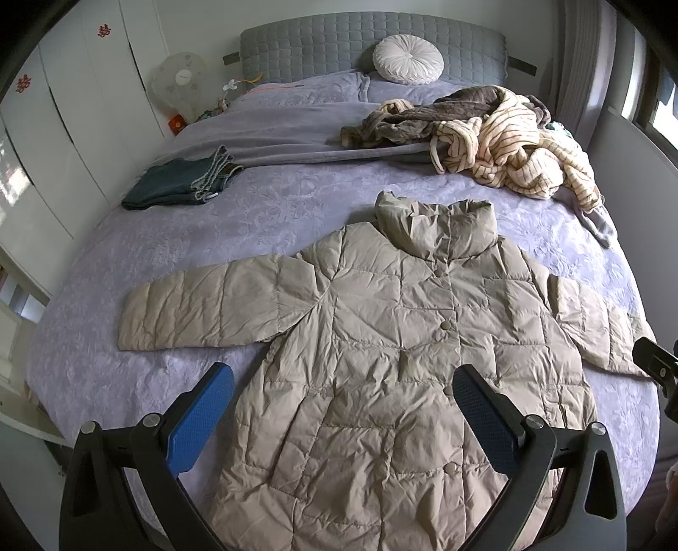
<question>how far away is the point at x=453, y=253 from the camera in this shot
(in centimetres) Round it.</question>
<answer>42 centimetres</answer>
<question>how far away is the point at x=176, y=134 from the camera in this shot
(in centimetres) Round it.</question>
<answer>157 centimetres</answer>
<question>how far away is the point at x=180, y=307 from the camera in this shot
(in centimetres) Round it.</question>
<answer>40 centimetres</answer>
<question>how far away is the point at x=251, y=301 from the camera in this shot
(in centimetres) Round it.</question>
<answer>40 centimetres</answer>
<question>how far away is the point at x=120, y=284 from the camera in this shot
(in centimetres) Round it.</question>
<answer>46 centimetres</answer>
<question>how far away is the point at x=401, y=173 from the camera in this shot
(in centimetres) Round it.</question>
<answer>62 centimetres</answer>
